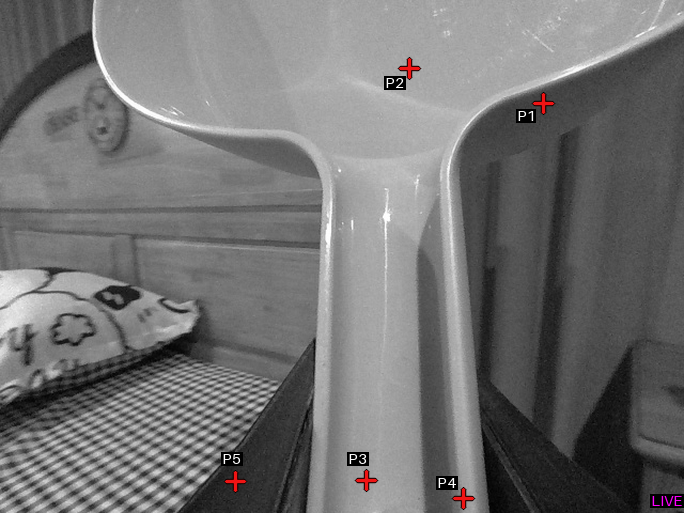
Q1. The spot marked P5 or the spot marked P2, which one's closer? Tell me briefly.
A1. That's the spot marked P5.

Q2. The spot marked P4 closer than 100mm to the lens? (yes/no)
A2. Yes.

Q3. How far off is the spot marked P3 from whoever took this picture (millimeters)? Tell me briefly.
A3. Approximately 80mm.

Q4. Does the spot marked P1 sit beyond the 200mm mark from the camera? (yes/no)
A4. No.

